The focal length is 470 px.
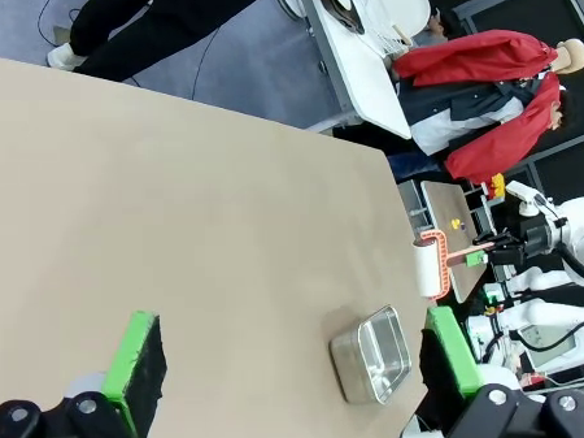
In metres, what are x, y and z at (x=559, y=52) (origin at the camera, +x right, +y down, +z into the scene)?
(1.157, -0.696, 1.709)

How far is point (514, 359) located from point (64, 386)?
2.548 metres

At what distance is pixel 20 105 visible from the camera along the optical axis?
0.361m

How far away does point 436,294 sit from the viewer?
82.1 centimetres

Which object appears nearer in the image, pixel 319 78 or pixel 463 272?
pixel 463 272

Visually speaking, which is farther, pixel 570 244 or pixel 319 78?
pixel 319 78

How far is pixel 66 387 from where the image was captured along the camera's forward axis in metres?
0.317

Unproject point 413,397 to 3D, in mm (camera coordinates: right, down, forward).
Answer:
(244, 361, 888)

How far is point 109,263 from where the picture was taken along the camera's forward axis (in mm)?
400

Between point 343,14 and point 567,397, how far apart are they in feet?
5.038

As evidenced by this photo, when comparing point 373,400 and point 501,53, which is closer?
point 373,400

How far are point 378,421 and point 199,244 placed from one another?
450 mm

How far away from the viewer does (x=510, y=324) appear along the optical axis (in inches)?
76.47

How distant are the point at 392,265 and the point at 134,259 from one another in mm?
705

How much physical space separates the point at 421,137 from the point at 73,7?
1571 millimetres

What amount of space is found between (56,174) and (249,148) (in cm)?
33.5

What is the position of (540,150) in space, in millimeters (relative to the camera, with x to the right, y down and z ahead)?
(2320, -613, 3947)

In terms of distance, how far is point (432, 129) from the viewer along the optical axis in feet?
6.514

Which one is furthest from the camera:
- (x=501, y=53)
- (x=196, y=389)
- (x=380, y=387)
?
(x=501, y=53)

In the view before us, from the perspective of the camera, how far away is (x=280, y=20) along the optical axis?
324.5 cm

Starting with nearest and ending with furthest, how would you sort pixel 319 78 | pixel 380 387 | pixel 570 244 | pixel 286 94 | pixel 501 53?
pixel 380 387
pixel 570 244
pixel 501 53
pixel 286 94
pixel 319 78

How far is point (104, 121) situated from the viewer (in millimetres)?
446

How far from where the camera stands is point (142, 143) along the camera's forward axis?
0.486 meters
